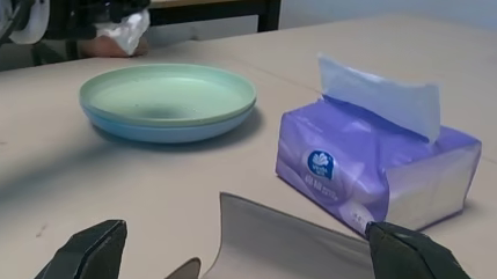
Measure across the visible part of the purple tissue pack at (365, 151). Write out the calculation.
Actual size ≈ 14.6 cm
Endpoints: (280, 129), (472, 179)
Size in pixels = √((472 − 280)² + (179 − 129)²) = 198 px
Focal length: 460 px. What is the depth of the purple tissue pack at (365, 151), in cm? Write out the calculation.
Distance = focal length × actual size ÷ size in pixels = 460 × 14.6 ÷ 198 = 33.9 cm
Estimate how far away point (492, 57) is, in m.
0.78
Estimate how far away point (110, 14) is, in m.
0.37
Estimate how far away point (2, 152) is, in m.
0.42
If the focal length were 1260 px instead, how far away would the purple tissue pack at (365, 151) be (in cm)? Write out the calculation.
Distance = focal length × actual size ÷ size in pixels = 1260 × 14.6 ÷ 198 = 92.9 cm
